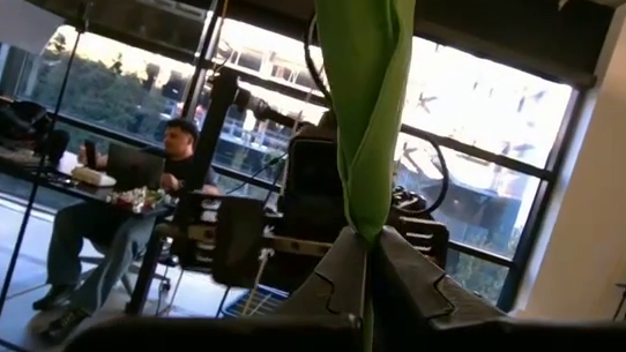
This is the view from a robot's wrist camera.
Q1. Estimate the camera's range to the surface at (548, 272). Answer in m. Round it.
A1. 2.7 meters.

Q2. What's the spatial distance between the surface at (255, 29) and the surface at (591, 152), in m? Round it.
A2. 2.7 meters.

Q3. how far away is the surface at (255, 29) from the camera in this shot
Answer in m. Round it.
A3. 3.0 meters.

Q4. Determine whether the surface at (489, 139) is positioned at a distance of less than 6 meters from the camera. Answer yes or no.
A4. Yes.

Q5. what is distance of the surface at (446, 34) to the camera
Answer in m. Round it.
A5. 2.8 meters.

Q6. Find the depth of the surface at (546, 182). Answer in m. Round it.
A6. 3.0 meters.

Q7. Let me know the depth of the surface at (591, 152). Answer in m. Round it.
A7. 2.6 meters.

